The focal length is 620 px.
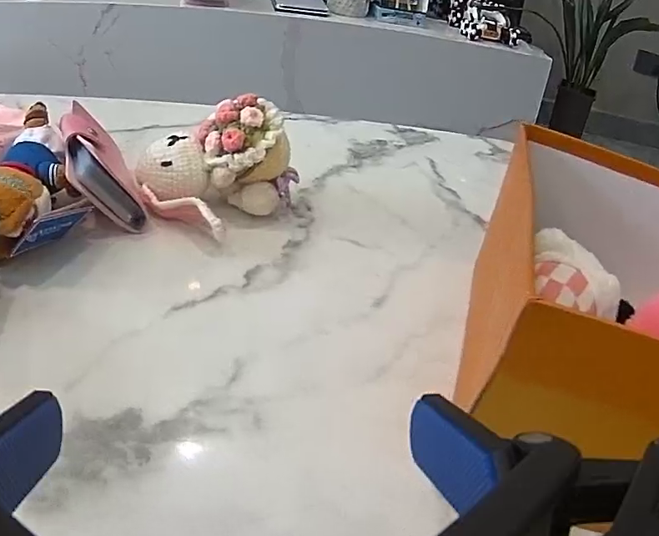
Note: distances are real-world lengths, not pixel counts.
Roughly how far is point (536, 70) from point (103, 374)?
1723mm

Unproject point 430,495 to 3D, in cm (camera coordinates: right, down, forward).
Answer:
(5.2, 11.1, 29.3)

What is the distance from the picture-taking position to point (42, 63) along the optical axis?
1.482 m

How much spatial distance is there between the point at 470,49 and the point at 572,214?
1387 millimetres

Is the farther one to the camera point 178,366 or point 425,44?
point 425,44

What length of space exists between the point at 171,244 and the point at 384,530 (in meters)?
0.247

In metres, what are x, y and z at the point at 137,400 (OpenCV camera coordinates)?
(-0.098, 0.069, 0.306)

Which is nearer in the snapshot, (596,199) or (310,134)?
(596,199)

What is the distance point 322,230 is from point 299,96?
1277mm

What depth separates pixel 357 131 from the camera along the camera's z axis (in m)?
0.653

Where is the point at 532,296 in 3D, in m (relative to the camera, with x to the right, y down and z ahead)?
(0.080, 0.011, 0.236)

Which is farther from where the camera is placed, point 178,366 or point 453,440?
point 178,366

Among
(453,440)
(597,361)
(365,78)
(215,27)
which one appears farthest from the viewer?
(365,78)

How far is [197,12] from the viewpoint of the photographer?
1.487 meters

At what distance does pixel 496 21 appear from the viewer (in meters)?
1.720

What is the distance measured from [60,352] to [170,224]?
5.98 inches

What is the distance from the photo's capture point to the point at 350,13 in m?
1.656

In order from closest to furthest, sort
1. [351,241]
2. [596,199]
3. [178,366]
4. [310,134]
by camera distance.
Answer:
[178,366] < [596,199] < [351,241] < [310,134]

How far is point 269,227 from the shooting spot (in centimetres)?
46.5

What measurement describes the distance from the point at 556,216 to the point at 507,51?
1.432m

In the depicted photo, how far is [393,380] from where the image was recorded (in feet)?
1.166

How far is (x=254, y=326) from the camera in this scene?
0.372 meters

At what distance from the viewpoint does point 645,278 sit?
431 mm
